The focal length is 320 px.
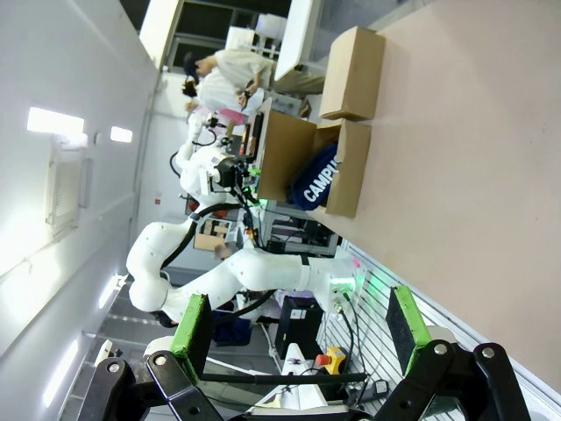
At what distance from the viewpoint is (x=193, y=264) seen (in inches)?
228.51

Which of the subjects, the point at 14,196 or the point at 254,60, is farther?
the point at 254,60

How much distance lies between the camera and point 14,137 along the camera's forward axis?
5.222 feet

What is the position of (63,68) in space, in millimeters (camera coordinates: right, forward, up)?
(-1819, 2051, 1240)

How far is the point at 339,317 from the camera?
1067 mm

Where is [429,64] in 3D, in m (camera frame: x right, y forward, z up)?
(0.307, 0.561, 0.314)

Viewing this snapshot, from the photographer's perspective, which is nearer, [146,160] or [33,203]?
[33,203]

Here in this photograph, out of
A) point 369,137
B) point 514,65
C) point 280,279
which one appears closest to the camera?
point 514,65

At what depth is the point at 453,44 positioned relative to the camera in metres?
0.487

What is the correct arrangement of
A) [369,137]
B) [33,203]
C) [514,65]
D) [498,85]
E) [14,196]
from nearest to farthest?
1. [514,65]
2. [498,85]
3. [369,137]
4. [14,196]
5. [33,203]

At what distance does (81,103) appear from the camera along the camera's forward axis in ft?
8.580

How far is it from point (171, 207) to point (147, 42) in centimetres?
337.5

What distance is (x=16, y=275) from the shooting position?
1.747 m

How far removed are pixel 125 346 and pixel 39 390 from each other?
152.5cm

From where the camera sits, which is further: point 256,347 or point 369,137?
point 256,347

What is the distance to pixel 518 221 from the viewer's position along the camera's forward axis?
0.346m

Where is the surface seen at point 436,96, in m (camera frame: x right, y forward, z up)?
(0.300, 0.540, 0.231)

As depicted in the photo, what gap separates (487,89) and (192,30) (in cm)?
702.8

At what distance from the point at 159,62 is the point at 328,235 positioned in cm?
501.7

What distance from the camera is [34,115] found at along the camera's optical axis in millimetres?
1798

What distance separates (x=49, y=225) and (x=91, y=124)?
4.242 ft

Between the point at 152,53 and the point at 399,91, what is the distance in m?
6.145

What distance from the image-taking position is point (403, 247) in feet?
1.975
